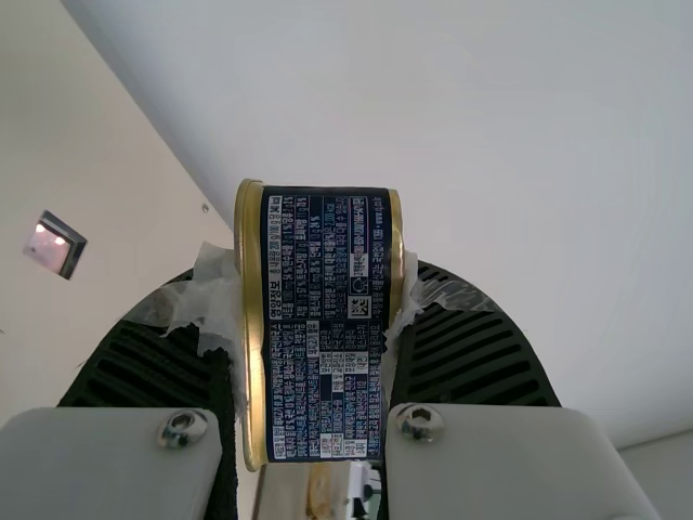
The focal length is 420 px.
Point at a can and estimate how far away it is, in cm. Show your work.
Pixel: (321, 249)
Opposite edges: (316, 188), (328, 459)
Span in pixels = √((328 - 316)² + (459 - 188)²) = 271 px
True span ≈ 7.8 cm
Depth = focal length · true span / span in pixels = 420 · 7.8 / 271 = 12.1 cm
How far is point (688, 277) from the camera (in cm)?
81.4
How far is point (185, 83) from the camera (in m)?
0.58
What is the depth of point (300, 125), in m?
0.64
